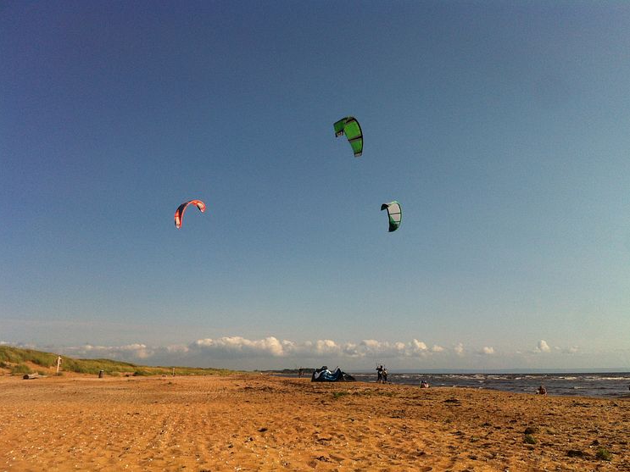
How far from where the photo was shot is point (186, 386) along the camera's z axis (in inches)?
1144

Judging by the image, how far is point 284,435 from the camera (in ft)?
33.7

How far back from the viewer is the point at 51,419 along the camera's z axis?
1230 cm

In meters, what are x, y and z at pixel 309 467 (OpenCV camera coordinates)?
(-0.11, 4.40, 7.49)

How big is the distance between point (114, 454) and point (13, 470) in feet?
5.69

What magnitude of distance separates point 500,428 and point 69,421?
516 inches

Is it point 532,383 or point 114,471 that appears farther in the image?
point 532,383

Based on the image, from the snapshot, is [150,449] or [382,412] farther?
[382,412]

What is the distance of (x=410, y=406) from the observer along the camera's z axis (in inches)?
661

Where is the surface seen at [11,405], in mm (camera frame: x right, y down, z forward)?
(-12195, 6792, 15754)

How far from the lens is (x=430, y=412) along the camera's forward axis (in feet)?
49.4

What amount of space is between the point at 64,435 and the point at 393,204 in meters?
18.3

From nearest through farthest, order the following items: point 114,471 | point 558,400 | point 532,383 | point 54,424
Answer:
point 114,471 < point 54,424 < point 558,400 < point 532,383

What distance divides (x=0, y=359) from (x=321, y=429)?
45.9 meters

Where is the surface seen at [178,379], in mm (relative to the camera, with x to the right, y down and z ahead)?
(-13594, 14219, 39067)

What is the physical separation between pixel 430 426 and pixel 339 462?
16.9 feet

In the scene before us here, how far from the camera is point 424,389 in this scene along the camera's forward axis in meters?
27.7

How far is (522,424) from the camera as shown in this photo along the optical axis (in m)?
12.5

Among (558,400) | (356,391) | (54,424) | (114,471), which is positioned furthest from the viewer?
(356,391)

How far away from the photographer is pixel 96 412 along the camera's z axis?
14211mm

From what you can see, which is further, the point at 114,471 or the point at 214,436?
the point at 214,436

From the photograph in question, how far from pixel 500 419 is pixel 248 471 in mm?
9952

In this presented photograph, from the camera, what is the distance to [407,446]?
9196 millimetres
